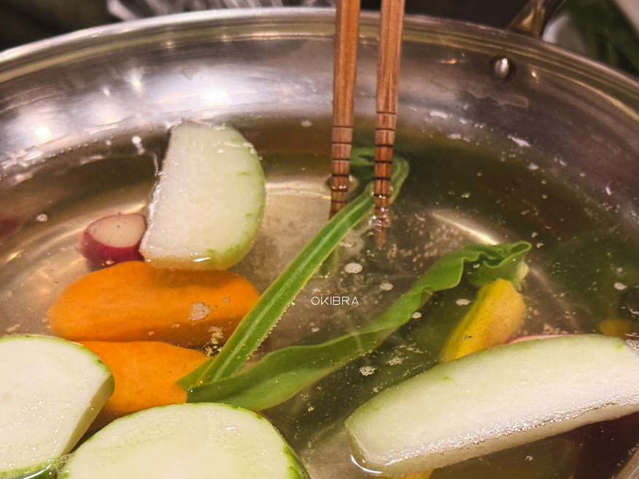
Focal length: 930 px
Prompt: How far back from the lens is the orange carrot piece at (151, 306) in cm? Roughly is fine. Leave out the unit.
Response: 25

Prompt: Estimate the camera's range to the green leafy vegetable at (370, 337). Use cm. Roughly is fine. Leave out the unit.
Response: 24

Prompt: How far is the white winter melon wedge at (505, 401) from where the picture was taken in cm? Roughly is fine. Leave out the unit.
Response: 22

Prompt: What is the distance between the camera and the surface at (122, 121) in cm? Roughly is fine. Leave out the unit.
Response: 31

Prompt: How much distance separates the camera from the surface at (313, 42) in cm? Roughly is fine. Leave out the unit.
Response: 31

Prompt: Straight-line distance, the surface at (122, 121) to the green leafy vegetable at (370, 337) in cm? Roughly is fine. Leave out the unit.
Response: 13

